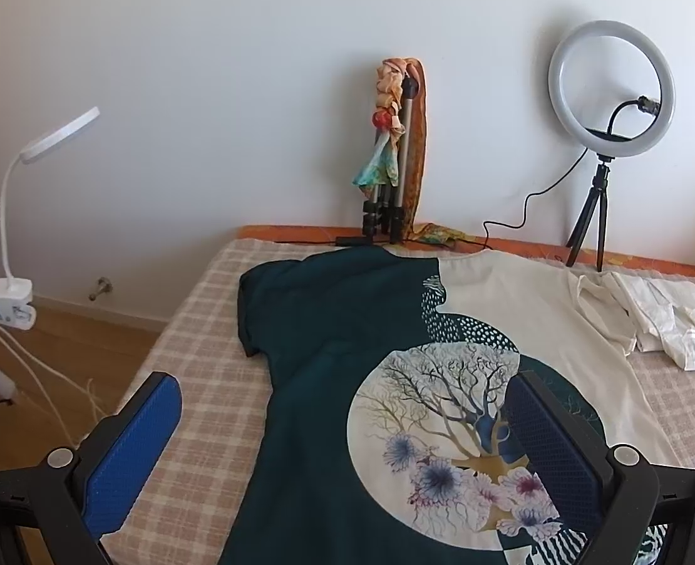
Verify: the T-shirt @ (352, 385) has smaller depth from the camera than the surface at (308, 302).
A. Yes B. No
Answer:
A. Yes
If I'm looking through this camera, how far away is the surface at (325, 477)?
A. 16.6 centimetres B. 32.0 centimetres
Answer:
B. 32.0 centimetres
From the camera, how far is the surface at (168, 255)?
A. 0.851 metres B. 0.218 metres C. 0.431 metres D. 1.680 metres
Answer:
A. 0.851 metres
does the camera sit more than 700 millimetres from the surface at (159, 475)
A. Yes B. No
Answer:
B. No
